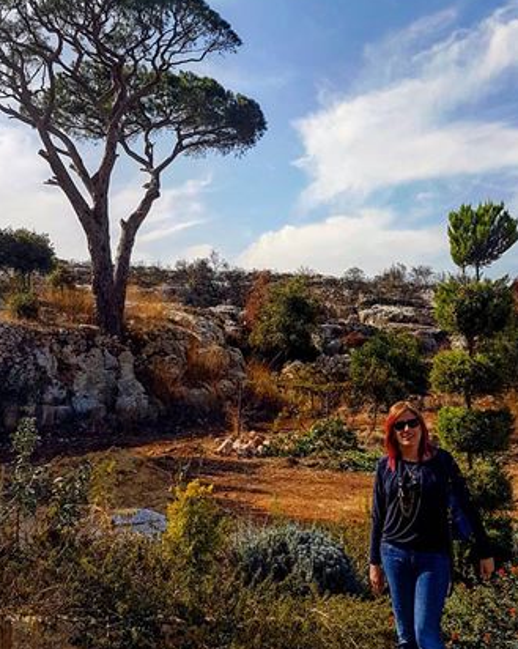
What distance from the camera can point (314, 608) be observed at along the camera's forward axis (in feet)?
12.2

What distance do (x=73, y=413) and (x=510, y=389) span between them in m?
8.34

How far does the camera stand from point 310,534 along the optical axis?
4.51 m

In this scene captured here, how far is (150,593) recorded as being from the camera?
3.63 meters

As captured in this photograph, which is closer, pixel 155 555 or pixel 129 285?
pixel 155 555

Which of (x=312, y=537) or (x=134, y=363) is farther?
(x=134, y=363)

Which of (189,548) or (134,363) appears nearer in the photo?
(189,548)

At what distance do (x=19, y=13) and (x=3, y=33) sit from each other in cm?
64

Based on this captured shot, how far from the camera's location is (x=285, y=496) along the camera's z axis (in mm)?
7961

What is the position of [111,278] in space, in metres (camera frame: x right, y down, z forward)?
(-3.66, -1.15, 16.64)

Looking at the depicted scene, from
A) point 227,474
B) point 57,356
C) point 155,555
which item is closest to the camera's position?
point 155,555

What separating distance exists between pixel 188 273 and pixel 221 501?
71.1 ft

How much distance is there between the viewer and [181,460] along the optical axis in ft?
33.4

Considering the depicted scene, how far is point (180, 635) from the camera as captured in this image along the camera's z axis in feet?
11.3

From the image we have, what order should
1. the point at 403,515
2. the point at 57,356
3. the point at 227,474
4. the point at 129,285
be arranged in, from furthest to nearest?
the point at 129,285, the point at 57,356, the point at 227,474, the point at 403,515

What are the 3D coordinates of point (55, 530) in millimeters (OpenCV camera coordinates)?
(-1238, 1251, 4146)

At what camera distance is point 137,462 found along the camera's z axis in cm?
895

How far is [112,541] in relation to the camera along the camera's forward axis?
412 cm

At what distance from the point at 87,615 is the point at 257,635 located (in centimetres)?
88

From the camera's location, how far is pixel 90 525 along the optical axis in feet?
14.6

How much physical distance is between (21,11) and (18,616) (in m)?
15.8

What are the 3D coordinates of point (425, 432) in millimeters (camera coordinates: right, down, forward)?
(852, 550, 3450)

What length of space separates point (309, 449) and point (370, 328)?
10.5 meters
